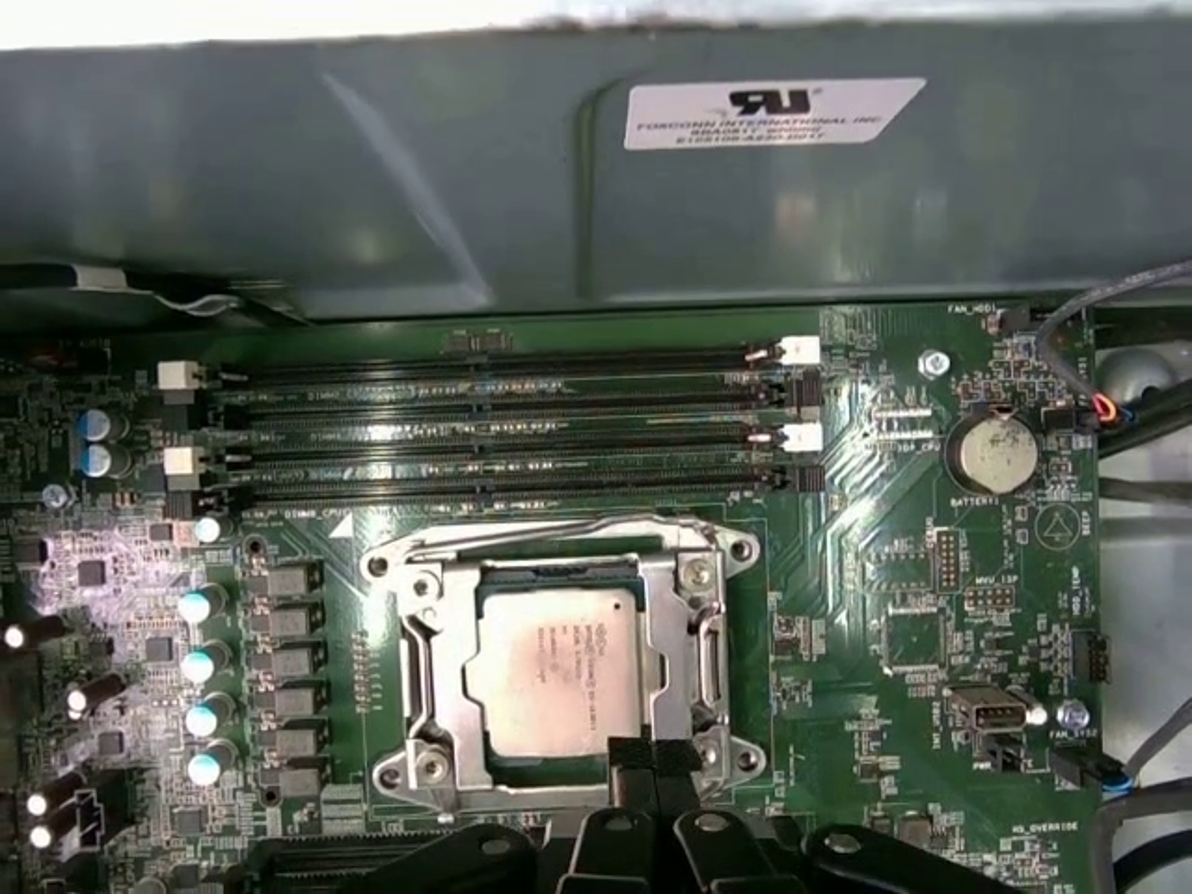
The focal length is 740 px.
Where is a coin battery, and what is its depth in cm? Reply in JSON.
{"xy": [991, 451], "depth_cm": 18.7}
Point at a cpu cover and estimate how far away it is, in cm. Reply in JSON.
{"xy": [667, 634], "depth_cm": 18.5}
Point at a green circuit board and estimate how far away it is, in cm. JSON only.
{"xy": [894, 615], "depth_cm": 19.4}
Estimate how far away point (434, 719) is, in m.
0.188
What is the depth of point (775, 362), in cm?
18.0
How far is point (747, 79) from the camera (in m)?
0.072
